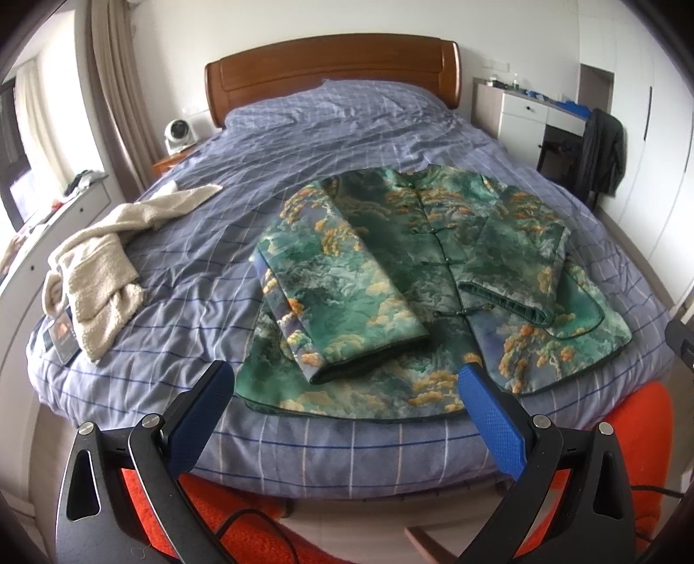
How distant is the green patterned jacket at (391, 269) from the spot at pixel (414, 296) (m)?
I get 0.06m.

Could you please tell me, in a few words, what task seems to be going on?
Folding a jacket

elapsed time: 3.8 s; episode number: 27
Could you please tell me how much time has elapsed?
The elapsed time is 3.8 seconds.

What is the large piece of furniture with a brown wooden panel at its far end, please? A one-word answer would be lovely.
Bed

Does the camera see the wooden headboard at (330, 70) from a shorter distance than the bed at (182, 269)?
no

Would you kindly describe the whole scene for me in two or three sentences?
A green patterned jacket lies on a bed with a blue-grey checked cover, with its sleeves folded across the front. The bed has a wooden headboard, and a cream cloth rests near its left side. White furniture and curtains are around the room, and two dark gripper fingers with blue pads reach in from the bottom.

